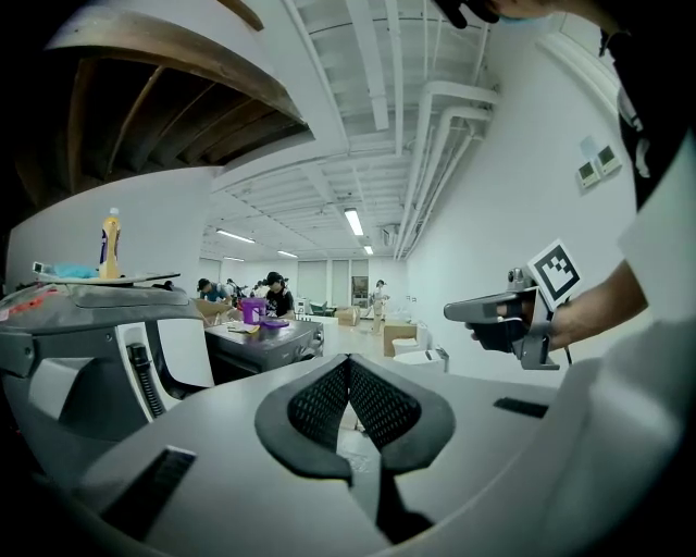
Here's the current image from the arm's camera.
Operator: Guess how far the surface at (356,267) is from the lens. (Unit: feet) Number only.
Robot: 17.4
Operator: Of the surface at (405,287) and the surface at (213,231), which sits deeper in the scene?
Robot: surface at (405,287)
Operator: Farther one, the surface at (286,181) or the surface at (340,199)?
Robot: surface at (340,199)
Operator: Give the depth of the surface at (251,190) relative to the camera. (Unit: feet) Number only.
Robot: 7.6
Operator: How far does the surface at (395,227) lie from the point of view of this shot (feet)? Number only.
Robot: 12.4
Operator: Distance from the surface at (251,190) to the surface at (395,227) (feet)? Number only.
Robot: 10.3
Operator: How far is it from the surface at (340,199) over to the surface at (405,287) (feet)? Number only.
Robot: 11.1
